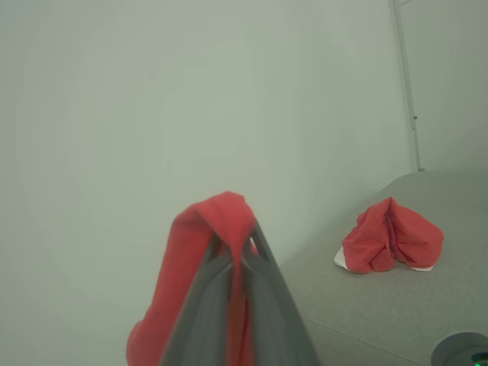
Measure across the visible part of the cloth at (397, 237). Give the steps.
Real span ≈ 14.0 cm
Endpoints: (377, 271), (413, 211)
Span in the image = √((413 - 377)² + (271 - 211)²) = 70 px
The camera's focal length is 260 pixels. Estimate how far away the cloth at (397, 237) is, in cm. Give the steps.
Distance from the camera = focal length · real span / span in the image = 260 · 14.0 / 70 = 52.0 cm
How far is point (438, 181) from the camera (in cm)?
86.3
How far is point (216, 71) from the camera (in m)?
0.691
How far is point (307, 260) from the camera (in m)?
0.677
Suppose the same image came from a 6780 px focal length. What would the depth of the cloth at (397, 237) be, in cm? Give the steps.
Distance from the camera = focal length · real span / span in the image = 6780 · 14.0 / 70 = 1356.0 cm
